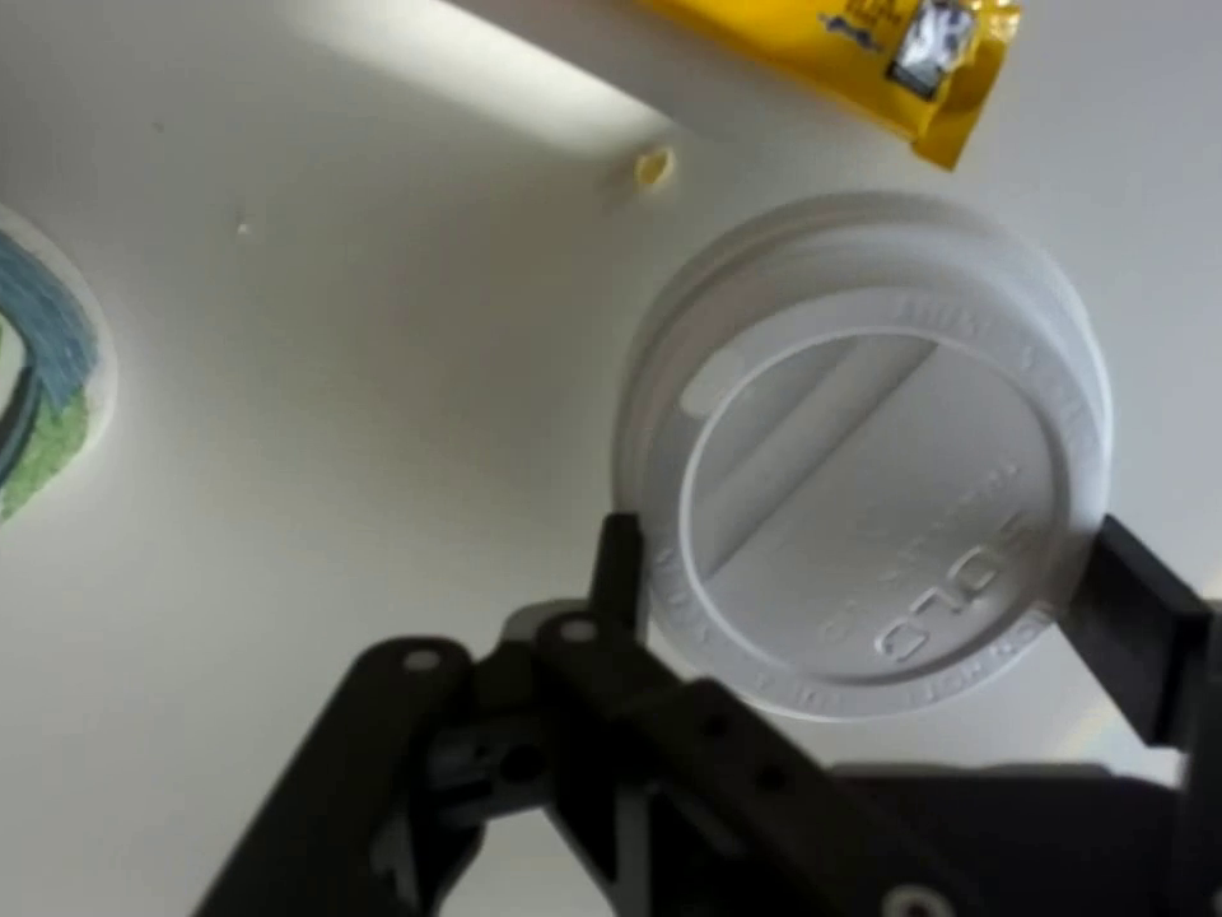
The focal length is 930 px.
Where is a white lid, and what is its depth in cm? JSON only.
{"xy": [871, 484], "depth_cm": 16.0}
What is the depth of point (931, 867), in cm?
7.3
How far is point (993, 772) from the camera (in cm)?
9.7
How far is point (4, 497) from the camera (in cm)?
14.6
